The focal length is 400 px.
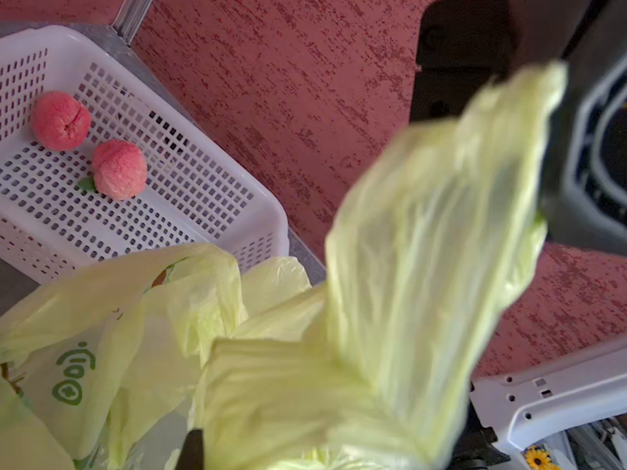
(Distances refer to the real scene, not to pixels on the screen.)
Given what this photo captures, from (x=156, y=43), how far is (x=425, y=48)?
2.494ft

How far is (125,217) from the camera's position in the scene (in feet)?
1.462

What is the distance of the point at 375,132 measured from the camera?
0.727 metres

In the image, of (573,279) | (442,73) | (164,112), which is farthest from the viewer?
(573,279)

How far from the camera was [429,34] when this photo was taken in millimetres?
145

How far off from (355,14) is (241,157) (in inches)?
12.15

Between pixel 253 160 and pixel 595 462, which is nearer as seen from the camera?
pixel 253 160

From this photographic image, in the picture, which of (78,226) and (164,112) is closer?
(78,226)

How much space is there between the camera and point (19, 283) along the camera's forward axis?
31.4cm

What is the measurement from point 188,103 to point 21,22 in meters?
0.331

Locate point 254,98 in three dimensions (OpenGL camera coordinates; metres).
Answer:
(-0.116, 0.243, -0.749)

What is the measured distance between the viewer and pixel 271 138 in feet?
2.525

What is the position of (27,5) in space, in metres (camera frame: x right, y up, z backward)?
(-0.424, 0.323, -0.507)

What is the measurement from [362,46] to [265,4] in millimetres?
181

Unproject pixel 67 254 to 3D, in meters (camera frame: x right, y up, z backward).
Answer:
(-0.185, -0.015, -0.270)

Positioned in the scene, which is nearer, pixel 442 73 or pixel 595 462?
pixel 442 73

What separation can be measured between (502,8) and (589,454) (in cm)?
142.3

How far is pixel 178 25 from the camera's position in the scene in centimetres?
72.6

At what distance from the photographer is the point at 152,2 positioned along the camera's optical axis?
717 mm

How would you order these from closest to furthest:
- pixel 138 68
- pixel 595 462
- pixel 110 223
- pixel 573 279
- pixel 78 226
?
pixel 78 226 → pixel 110 223 → pixel 138 68 → pixel 573 279 → pixel 595 462

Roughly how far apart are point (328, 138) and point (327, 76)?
3.95 inches

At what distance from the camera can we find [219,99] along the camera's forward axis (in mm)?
763

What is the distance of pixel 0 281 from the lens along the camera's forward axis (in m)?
0.301
